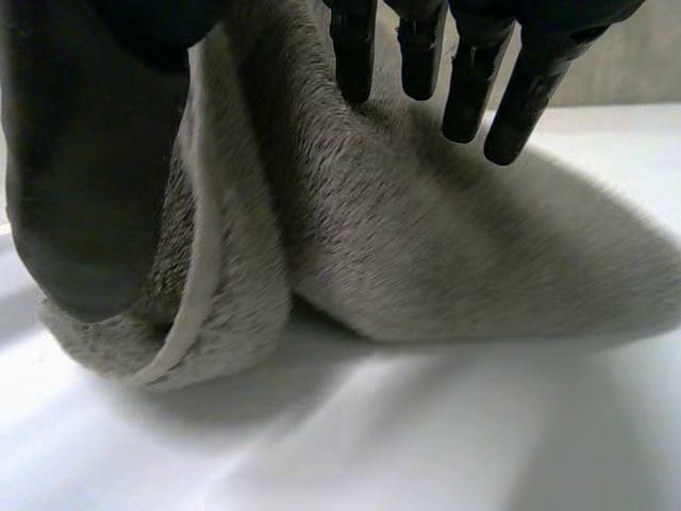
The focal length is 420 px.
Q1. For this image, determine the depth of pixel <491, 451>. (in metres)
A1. 0.156 m

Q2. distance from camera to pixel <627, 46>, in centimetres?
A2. 53.2 cm

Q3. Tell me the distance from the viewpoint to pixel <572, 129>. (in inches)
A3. 19.7 in

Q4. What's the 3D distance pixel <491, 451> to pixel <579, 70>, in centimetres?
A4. 60.1 cm

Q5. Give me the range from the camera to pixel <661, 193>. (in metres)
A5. 0.323 m

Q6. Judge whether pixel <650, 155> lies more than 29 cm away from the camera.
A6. Yes

